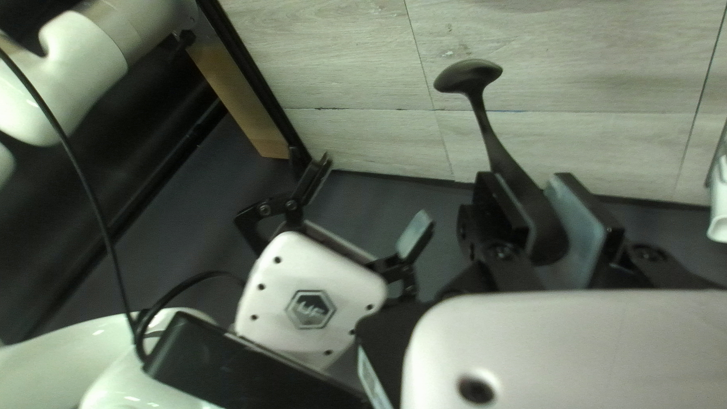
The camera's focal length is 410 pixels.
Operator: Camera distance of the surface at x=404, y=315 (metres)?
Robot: 0.104 metres
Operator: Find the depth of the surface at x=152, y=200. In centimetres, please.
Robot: 98.8 centimetres
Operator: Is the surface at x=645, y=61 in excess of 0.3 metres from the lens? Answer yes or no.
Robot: yes
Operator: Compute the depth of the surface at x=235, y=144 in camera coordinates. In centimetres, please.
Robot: 104.2 centimetres
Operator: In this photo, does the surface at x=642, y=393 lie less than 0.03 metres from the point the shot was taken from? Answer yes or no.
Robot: no
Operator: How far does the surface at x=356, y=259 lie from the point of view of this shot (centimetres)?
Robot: 34.6 centimetres
